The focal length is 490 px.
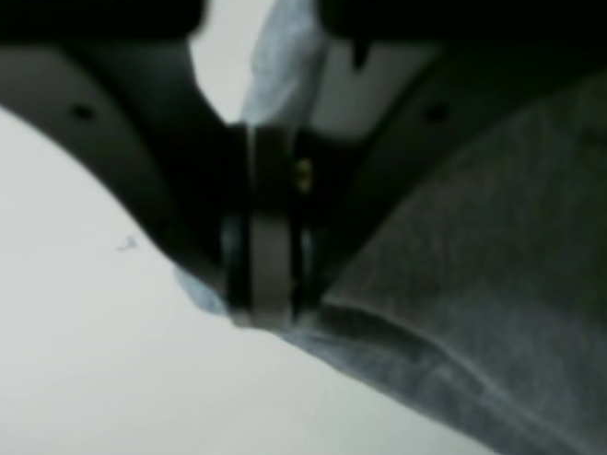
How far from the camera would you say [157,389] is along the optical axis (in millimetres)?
179

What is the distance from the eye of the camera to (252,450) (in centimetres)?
19.0

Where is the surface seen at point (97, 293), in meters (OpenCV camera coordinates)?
(-0.075, 0.024, 0.171)

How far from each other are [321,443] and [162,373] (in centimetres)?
7.1

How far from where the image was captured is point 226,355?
185mm

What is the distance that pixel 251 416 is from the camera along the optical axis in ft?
0.62

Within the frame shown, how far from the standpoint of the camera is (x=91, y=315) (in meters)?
0.17

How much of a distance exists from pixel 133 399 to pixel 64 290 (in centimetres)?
4.8

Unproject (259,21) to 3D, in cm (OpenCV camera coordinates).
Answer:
(-1.6, -7.4, 18.1)

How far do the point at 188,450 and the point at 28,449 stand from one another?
2.26 inches

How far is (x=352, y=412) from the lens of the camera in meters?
0.20

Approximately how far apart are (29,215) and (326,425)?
0.456 ft

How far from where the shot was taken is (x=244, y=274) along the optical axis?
0.315 ft

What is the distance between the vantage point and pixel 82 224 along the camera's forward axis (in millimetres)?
169

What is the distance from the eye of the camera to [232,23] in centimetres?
17.9

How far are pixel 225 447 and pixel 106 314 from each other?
70 mm

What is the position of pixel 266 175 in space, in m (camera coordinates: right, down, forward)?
(-0.007, -0.010, 0.093)

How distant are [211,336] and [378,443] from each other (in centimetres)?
8.4
